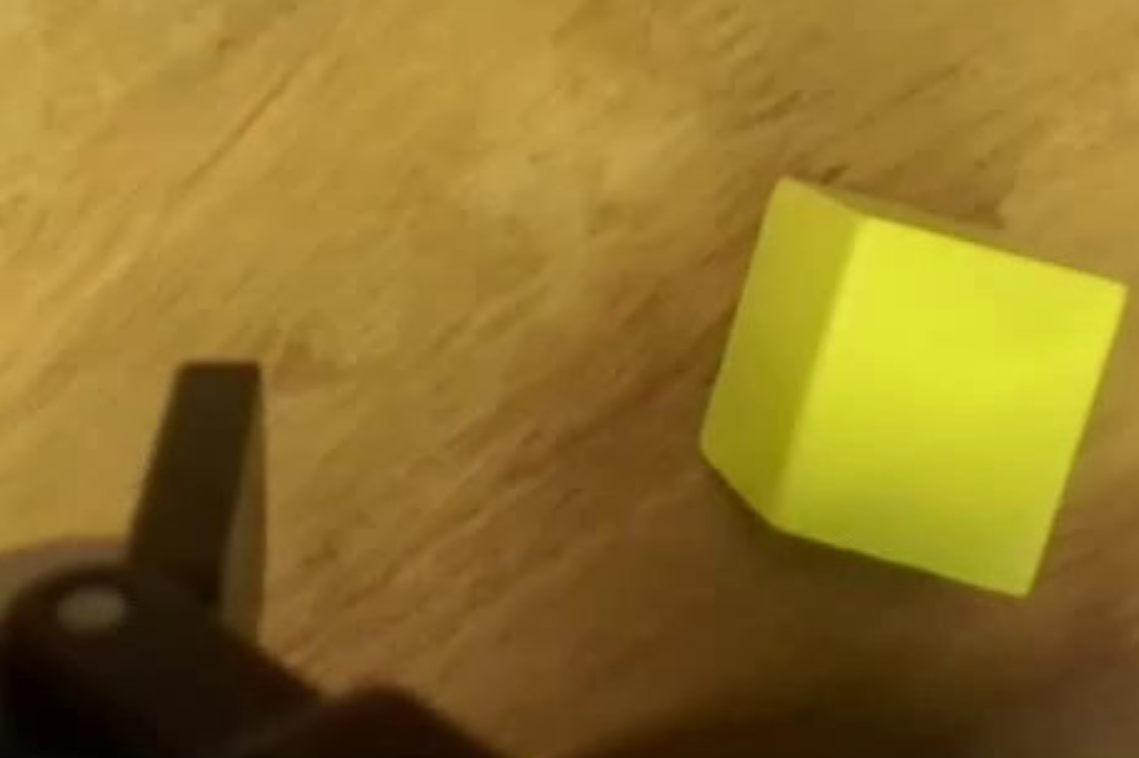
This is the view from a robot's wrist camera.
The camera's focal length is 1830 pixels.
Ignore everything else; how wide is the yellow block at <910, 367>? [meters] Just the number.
0.038

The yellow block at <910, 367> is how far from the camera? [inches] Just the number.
7.3

